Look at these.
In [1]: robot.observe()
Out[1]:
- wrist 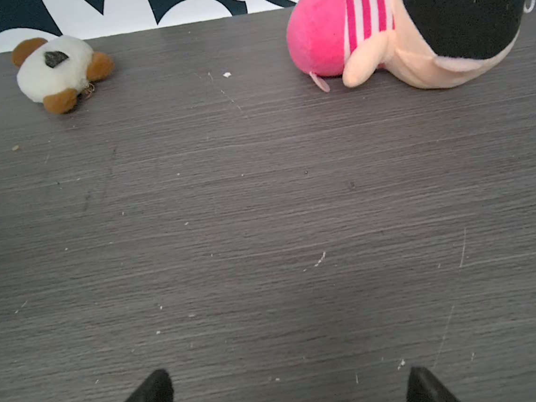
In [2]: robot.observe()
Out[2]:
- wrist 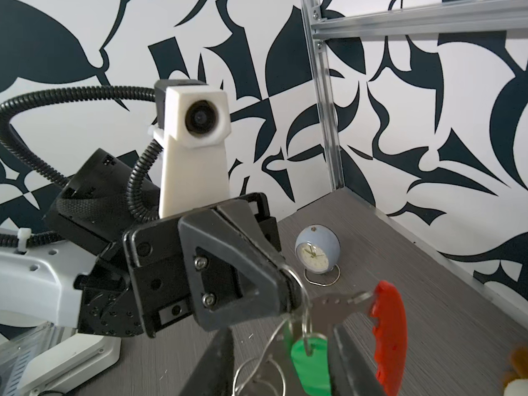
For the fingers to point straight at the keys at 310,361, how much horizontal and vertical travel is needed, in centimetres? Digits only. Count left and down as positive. -1.3, 3.1
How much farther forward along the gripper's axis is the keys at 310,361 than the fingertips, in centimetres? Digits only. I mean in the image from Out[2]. 1.1
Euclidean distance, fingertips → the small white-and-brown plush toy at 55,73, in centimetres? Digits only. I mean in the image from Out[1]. 34.8
